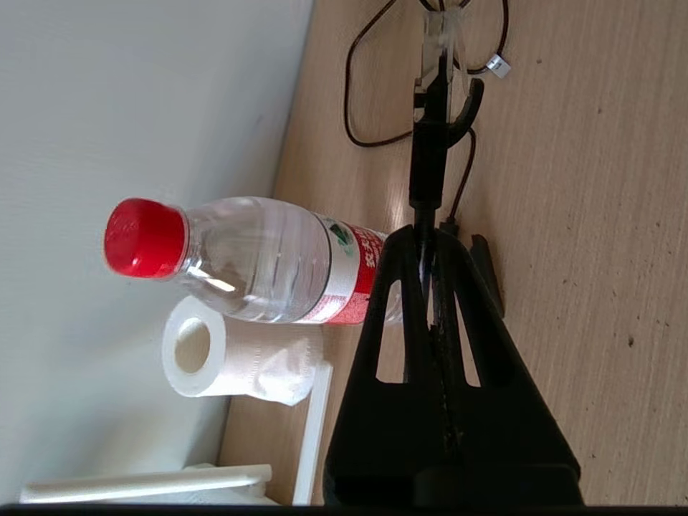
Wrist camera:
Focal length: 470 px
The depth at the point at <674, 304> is 248 millimeters.
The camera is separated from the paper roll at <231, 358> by 340 millimeters.
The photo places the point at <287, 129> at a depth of 493 millimeters.
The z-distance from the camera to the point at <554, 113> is 316 millimeters.
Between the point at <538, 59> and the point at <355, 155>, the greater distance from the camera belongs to the point at <355, 155>.
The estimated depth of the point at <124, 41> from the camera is 373 millimeters.
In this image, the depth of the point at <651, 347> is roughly 252 millimeters.
